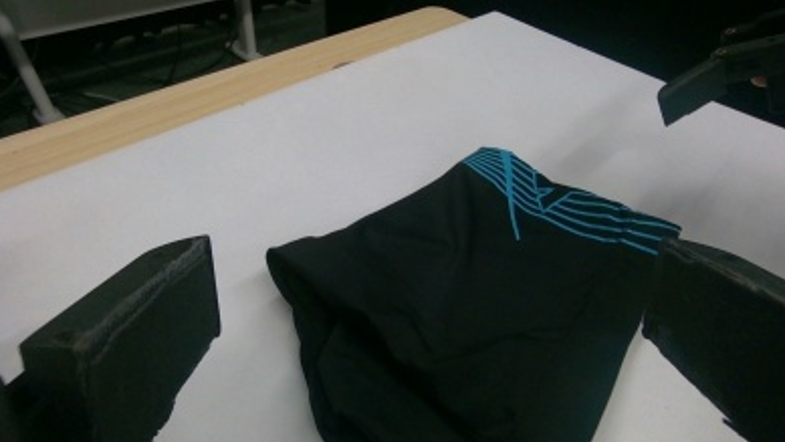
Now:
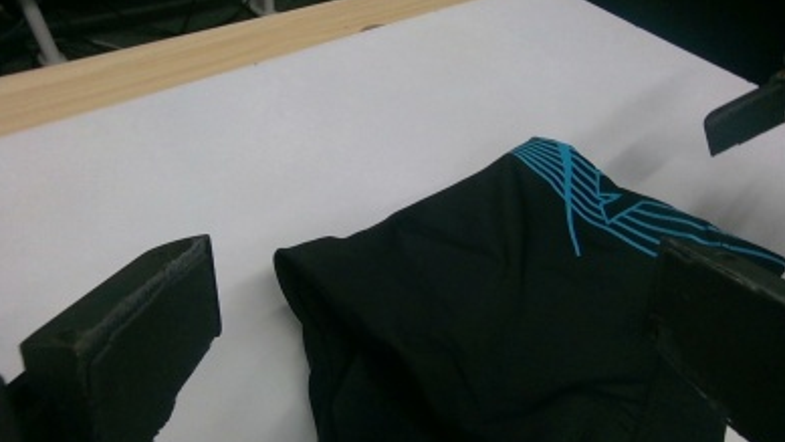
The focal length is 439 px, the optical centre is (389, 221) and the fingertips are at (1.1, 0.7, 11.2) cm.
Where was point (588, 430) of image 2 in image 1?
[515, 363]
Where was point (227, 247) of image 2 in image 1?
[227, 254]
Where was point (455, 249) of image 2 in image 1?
[413, 240]
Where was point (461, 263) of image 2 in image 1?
[418, 250]
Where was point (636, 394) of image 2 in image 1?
[556, 337]
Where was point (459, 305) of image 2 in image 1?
[416, 282]
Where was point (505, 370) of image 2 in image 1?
[453, 326]
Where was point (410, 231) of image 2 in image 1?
[377, 229]
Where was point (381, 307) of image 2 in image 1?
[352, 285]
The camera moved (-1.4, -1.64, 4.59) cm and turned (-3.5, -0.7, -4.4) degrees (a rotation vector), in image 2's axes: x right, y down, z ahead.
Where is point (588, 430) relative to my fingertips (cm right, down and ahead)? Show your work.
In image 1: (515, 363)
Lens distortion: small
Without the rotation = (515, 363) rotated by (3.5, 0.7, 4.4) degrees = (508, 344)
Shift in y = 344 - 430 = -86 px
Pixels from centre = 344 - 221 = 123 px
Depth = (focal length * move down - pixels from centre * move ahead) / shift = (439 * (-1.64) - 123 * 4.59) / (-86) = (-719.96 - 564.57) / (-86) = -1284.53 / (-86) = 14.9 cm
Right of the camera = (x - centre x) * depth / focal length = (588 - 389) * 14.9 / 439 = 6.8 cm
Down from the camera = (y - centre y) * depth / focal length = (430 - 221) * 14.9 / 439 = 7.1 cm
From the fingertips = (right, down, depth) - fingertips = (6.8, 7.1, 14.9) - (1.1, 0.7, 11.2) = (5.7, 6.4, 3.7) cm
Between the fingers? no
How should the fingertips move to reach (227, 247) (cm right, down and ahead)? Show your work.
In image 1: (227, 254)
Lens distortion: small
Without the rotation = (227, 254) rotated by (3.5, 0.7, 4.4) degrees = (232, 215)
Shift in y = 215 - 247 = -32 px
Pixels from centre = 215 - 221 = -6 px
Depth = (focal length * move down - pixels from centre * move ahead) / shift = (439 * (-1.64) - (-6) * 4.59) / (-32) = (-719.96 - (-27.54)) / (-32) = -692.42 / (-32) = 21.6 cm
Right of the camera = (x - centre x) * depth / focal length = (227 - 389) * 21.6 / 439 = -8.0 cm
Down from the camera = (y - centre y) * depth / focal length = (247 - 221) * 21.6 / 439 = 1.3 cm
From the fingertips = (right, down, depth) - fingertips = (-8.0, 1.3, 21.6) - (1.1, 0.7, 11.2) = (-9.1, 0.6, 10.4) cm
Between the fingers? no
